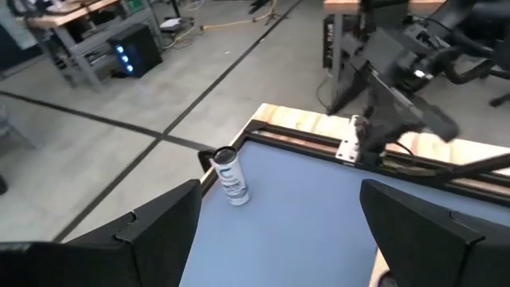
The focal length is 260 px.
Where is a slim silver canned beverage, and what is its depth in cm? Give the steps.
Position in the image: (225, 159)
Endpoints: (219, 180), (242, 172)
Size in the image = sqrt((242 - 219)^2 + (180 - 172)^2) = 24 px
Actual size: about 5.4 cm
Depth = focal length * actual size / size in the image = 260 * 5.4 / 24 = 58.5 cm
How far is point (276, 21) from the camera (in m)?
3.830
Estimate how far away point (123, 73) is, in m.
3.260
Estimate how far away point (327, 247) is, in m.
0.540
